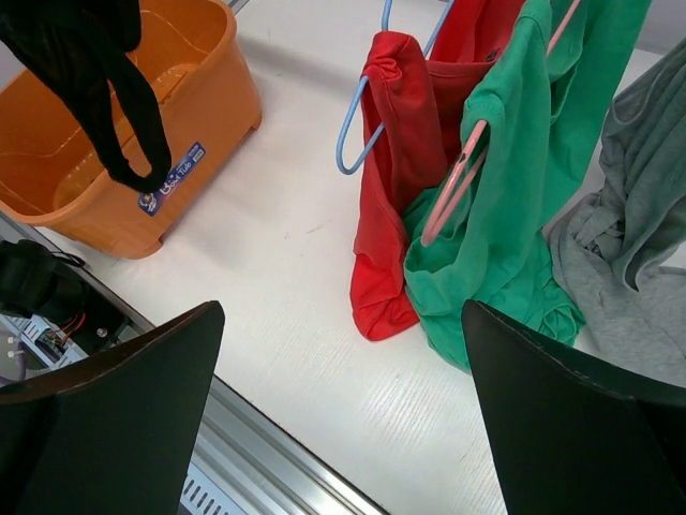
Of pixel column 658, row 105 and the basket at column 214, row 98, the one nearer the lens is pixel column 658, row 105.
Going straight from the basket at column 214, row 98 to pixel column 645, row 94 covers 19.4 inches.
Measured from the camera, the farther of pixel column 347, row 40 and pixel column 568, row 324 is pixel column 347, row 40.
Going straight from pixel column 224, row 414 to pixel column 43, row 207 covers 17.1 inches.
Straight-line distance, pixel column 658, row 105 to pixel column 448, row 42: 8.0 inches.
